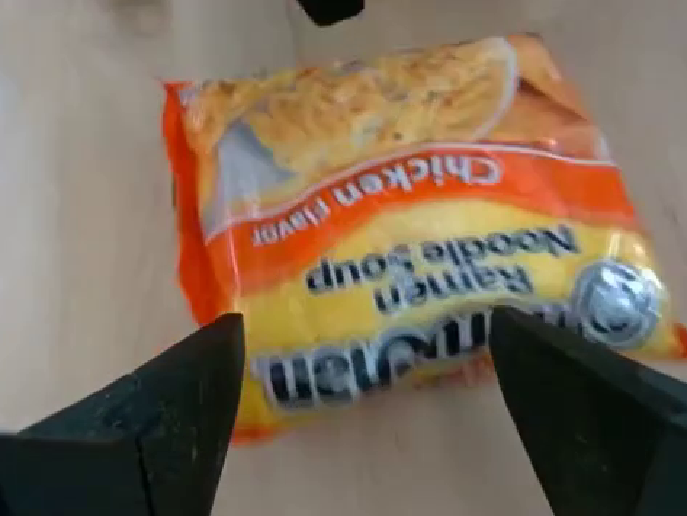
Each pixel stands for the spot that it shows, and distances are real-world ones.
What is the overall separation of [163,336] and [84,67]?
0.12m

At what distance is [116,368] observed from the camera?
14.9 centimetres

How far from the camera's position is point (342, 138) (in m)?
0.14

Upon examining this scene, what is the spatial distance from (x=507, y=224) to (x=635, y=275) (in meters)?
0.03

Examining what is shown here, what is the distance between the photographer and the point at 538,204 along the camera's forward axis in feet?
0.43

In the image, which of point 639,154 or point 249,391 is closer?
point 249,391

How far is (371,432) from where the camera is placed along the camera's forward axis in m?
0.14

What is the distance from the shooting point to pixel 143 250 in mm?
162

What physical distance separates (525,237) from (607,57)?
4.15 inches

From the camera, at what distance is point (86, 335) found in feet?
0.50

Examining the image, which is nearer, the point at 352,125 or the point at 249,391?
the point at 249,391

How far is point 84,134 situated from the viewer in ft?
0.58

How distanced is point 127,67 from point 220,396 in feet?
0.52

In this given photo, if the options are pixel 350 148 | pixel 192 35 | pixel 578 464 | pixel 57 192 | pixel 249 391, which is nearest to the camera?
pixel 578 464

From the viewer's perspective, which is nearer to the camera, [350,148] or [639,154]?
[350,148]

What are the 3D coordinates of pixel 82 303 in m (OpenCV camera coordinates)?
(-0.089, 0.015, 0.156)

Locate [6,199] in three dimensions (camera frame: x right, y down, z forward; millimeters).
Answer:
(-126, -22, 169)

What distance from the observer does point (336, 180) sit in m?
0.14

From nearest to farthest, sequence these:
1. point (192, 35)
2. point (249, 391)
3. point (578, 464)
point (578, 464) → point (249, 391) → point (192, 35)

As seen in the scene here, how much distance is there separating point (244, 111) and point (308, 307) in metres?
0.07

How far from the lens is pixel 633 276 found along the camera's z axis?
4.89 inches

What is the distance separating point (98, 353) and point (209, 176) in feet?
0.23

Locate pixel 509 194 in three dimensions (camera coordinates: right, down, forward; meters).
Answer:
(0.045, -0.017, 0.132)
